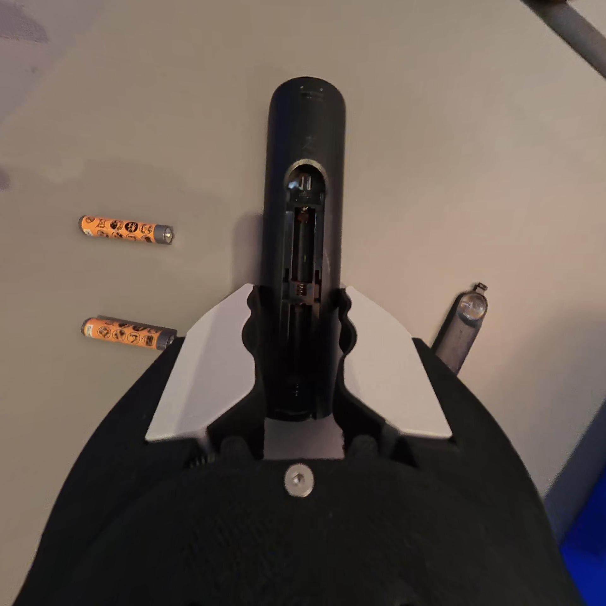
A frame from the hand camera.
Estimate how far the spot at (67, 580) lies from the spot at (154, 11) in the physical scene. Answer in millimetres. 245 mm
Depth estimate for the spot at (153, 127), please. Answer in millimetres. 146 mm
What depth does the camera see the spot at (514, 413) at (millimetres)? 156 mm
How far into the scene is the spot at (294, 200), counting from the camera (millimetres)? 132 mm
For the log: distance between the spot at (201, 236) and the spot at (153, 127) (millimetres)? 68 mm
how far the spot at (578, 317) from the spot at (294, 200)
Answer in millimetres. 194 mm
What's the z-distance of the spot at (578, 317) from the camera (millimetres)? 163 mm
